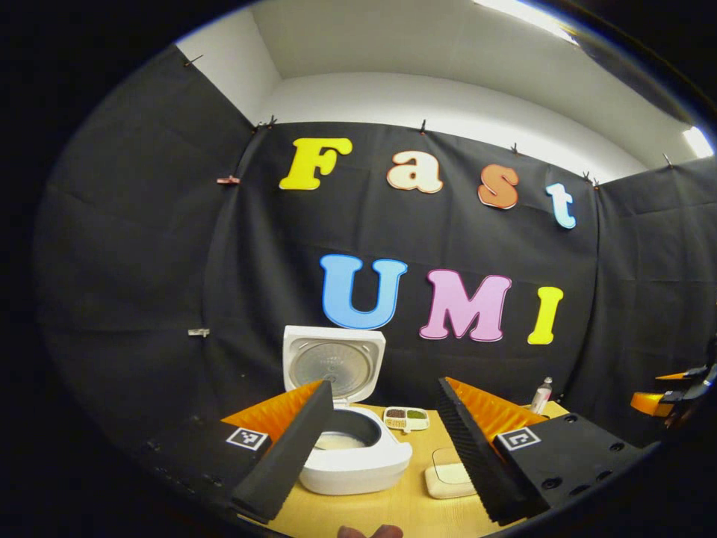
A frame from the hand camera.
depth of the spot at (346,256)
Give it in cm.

approximately 92.4 centimeters

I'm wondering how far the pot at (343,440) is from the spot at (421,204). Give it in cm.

approximately 98.2 centimeters

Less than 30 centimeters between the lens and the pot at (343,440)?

no

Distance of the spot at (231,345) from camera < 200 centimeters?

yes

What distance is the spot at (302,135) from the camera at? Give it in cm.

approximately 99.8 centimeters

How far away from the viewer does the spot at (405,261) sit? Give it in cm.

approximately 90.9 centimeters

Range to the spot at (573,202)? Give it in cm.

approximately 83.0 centimeters

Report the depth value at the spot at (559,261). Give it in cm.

approximately 82.8 centimeters

